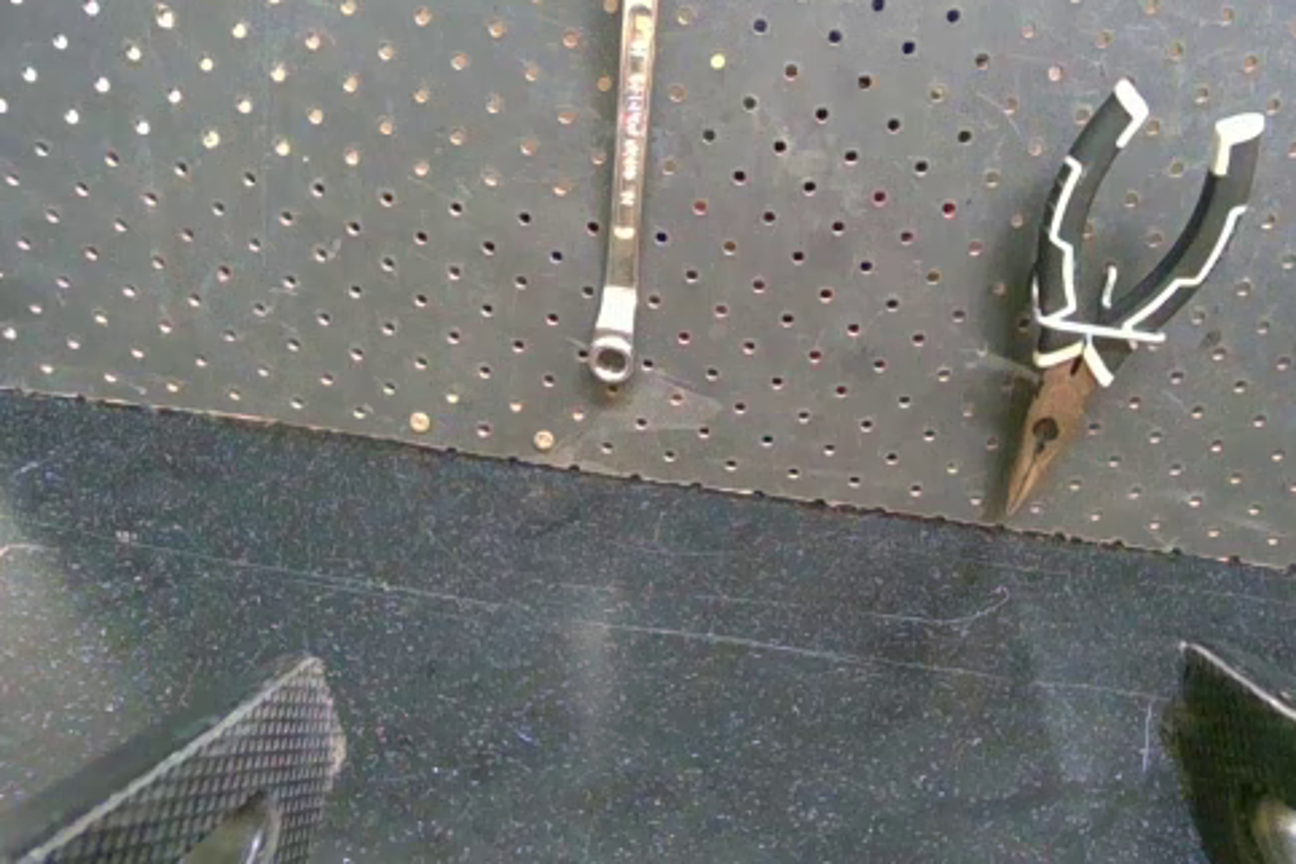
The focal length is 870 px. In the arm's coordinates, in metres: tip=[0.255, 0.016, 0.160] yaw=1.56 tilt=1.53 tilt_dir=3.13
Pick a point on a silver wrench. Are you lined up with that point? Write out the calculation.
Silver wrench: pixel (623, 140)
Going straight down, the gripper lands: below the image
Offset right in the image ≈ -0.055 m
Offset up in the image ≈ 0.240 m
Image right, in the arm's axes = (cos(yaw), sin(yaw)) = (cos(1.56), sin(1.56)) = (0.011, 1.000)
Image up, in the arm's axes = (-sin(yaw), cos(yaw)) = (-1.000, 0.011)
Move = offset right × image right + offset up × image up = -0.055 × (0.011, 1.000) + 0.240 × (-1.000, 0.011) = (-0.241, -0.052) m
Target = tip + move = (0.255, 0.016) + (-0.241, -0.052) = (0.014, -0.036) m
Length of the move = √((-0.241)² + (-0.052)²) = 0.247 m
Lined up (within 0.02 m)? 0.247 ≥ 0.02, so no
